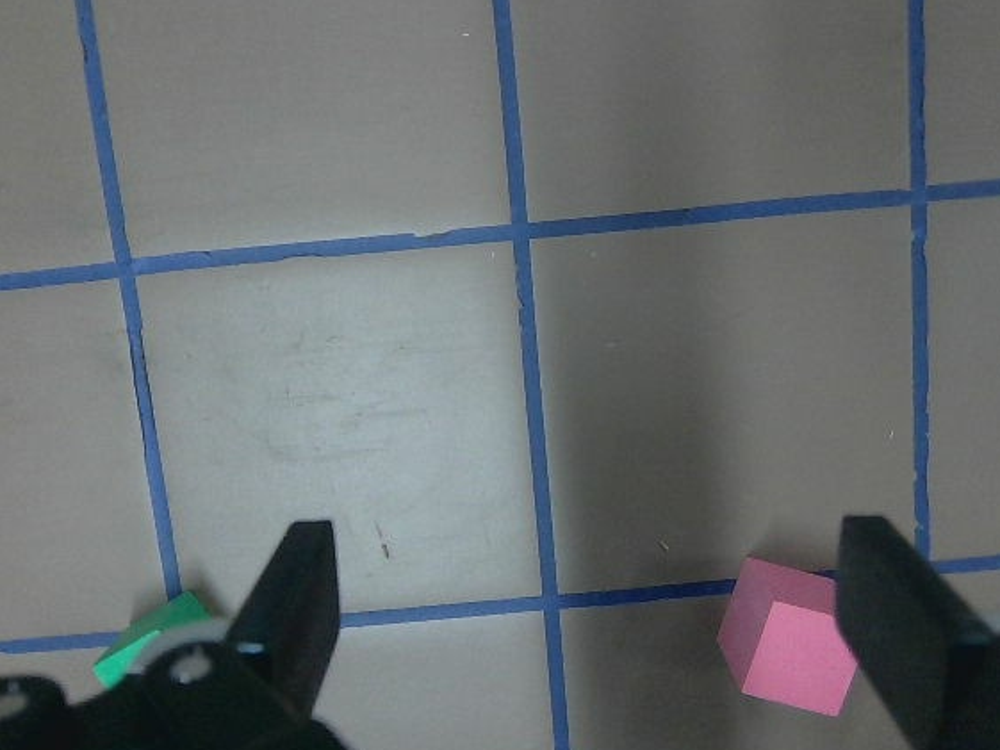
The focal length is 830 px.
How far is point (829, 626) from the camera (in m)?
0.48
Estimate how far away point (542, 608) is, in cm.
54.3
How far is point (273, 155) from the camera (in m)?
0.50
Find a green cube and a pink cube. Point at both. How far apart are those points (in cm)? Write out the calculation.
Green cube: pixel (184, 610), depth: about 52.8 cm
Pink cube: pixel (783, 645), depth: about 48.5 cm
Gap across the image: about 36.7 cm
Depth gap = 52.8 - 48.5 = 4.3 cm
Total distance = sqrt(gap across the image^2 + depth gap^2) = sqrt(36.7^2 + 4.3^2) = 37.0 cm
